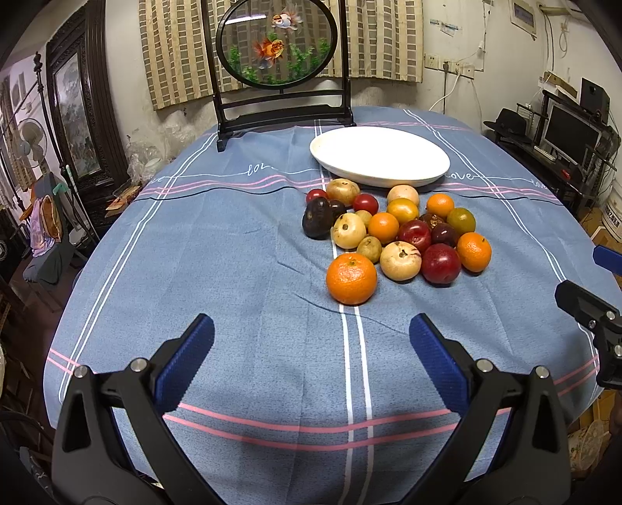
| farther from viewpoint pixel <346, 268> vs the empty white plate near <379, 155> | the empty white plate near <379, 155> |
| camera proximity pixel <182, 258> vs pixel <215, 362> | pixel <215, 362> |
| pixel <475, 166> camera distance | 15.5 inches |
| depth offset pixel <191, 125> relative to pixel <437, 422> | 40.5 inches |
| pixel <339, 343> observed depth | 7.2 inches |
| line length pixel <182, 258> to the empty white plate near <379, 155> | 15.2 inches |
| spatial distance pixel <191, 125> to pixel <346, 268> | 54.9 inches |
